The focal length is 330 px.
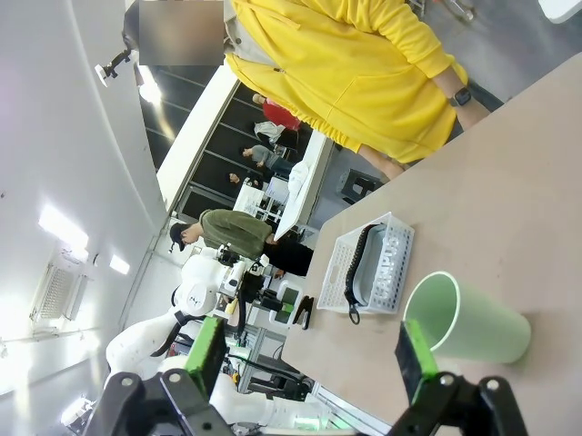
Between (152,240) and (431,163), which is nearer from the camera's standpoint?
(431,163)

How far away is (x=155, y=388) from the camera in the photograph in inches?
3.48

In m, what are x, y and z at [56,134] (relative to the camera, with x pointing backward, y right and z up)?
(-1.815, -1.627, 0.625)

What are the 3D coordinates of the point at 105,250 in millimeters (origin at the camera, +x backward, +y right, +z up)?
(-3408, -2172, -293)

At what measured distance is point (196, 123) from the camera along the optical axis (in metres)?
5.776

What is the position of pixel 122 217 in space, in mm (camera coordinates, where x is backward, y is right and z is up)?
(-3639, -2055, 91)

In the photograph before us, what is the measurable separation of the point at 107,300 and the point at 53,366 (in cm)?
141.6

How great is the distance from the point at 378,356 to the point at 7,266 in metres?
2.360

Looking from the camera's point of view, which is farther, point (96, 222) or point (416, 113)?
point (96, 222)

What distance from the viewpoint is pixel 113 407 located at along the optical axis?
0.071 metres

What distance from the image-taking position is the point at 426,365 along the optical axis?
100mm

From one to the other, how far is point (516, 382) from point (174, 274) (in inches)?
221.70

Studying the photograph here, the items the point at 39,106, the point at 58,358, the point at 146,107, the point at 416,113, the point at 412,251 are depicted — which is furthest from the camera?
the point at 146,107

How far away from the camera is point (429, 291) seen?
0.338 m

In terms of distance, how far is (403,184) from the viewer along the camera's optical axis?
2.713 feet

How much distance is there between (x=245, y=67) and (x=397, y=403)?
86.9 cm

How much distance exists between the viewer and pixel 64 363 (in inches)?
113.37

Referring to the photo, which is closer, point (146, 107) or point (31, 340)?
point (31, 340)

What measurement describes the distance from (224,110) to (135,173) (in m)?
3.067

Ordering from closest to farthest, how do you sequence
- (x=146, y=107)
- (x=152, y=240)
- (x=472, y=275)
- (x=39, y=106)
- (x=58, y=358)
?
(x=472, y=275)
(x=39, y=106)
(x=58, y=358)
(x=146, y=107)
(x=152, y=240)

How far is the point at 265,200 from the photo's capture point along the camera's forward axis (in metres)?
4.999

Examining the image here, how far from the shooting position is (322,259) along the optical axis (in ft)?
4.064

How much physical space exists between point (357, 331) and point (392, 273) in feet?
0.631
